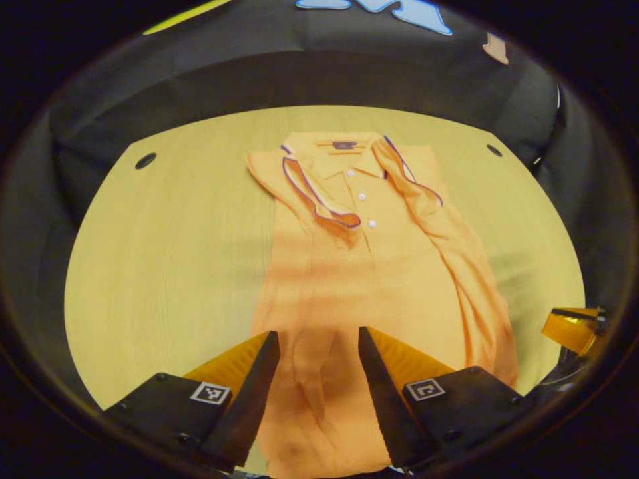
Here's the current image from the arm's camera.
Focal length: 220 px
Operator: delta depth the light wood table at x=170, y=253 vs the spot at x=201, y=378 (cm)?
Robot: ~16.4 centimetres
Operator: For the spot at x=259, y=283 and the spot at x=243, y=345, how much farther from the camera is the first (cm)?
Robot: ~9.5 centimetres
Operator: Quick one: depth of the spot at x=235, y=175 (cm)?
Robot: ~30.8 centimetres
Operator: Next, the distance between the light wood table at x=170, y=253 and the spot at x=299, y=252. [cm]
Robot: ~17.6 centimetres
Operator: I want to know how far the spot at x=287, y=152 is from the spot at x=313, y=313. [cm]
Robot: ~27.8 centimetres
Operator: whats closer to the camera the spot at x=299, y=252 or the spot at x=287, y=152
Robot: The spot at x=299, y=252
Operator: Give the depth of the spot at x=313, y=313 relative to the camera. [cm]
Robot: ~19.5 centimetres
